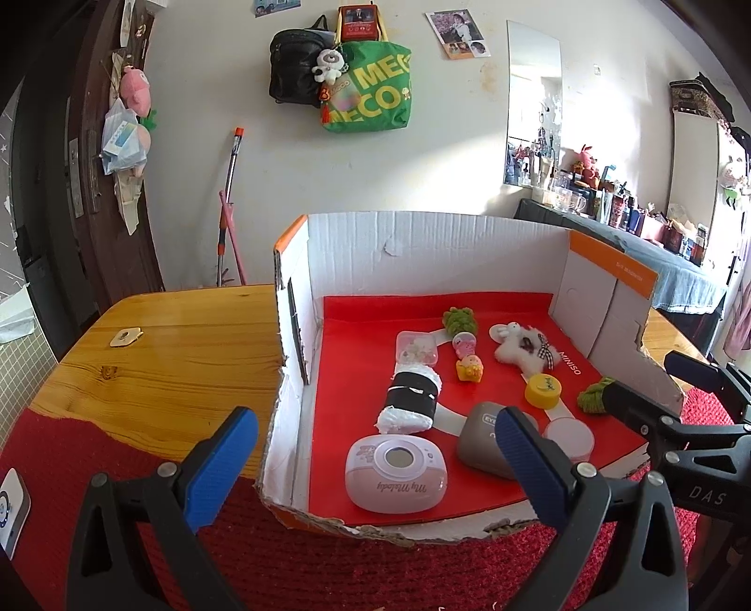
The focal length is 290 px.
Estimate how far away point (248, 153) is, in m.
0.986
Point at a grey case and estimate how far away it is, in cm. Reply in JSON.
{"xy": [478, 450], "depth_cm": 14.2}
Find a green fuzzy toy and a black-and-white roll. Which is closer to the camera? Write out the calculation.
Green fuzzy toy: at (460, 319), depth ≈ 25.5 cm
Black-and-white roll: at (408, 412), depth ≈ 16.1 cm
Depths: 16.1 < 25.5
Closer to the camera: black-and-white roll
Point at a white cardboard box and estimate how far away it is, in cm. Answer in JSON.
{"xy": [342, 253], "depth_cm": 24.9}
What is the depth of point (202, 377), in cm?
21.9
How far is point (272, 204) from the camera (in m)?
1.124
